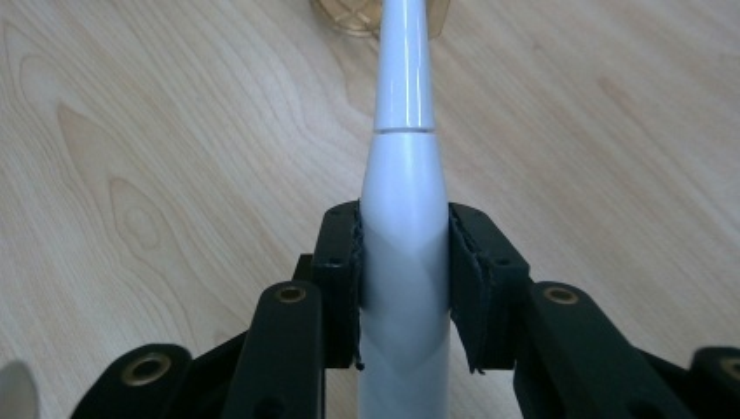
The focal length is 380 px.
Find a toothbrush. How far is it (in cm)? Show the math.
Location: (404, 302)
Endpoints: (360, 209), (447, 209)
Apparent span = 447 − 360 = 87 px
Actual span ≈ 2.1 cm
Distance = focal length × actual span ÷ apparent span = 380 × 2.1 ÷ 87 = 9.2 cm
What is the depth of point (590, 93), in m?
0.190
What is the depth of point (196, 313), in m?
0.173
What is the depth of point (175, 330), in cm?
17.1
